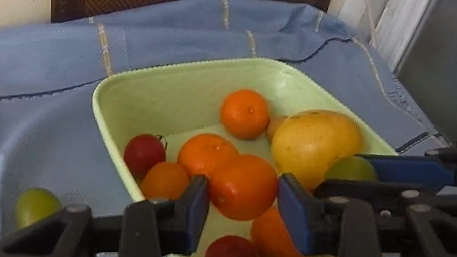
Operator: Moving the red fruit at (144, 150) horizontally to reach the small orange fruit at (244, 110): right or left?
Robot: Right
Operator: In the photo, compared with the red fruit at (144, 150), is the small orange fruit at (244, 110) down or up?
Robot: Up
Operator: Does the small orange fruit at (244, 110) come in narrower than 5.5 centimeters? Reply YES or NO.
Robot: YES
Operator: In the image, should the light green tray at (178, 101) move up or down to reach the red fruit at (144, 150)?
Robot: Down
